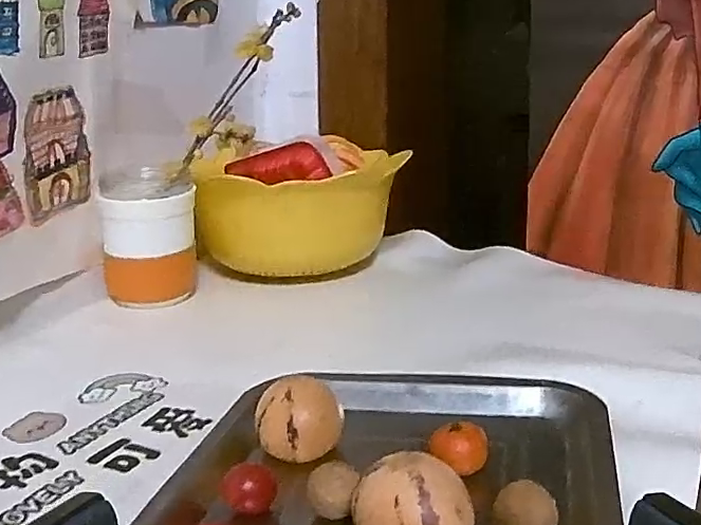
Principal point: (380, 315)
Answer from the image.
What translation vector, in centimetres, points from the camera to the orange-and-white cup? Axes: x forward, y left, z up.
(60.1, 18.0, 7.7)
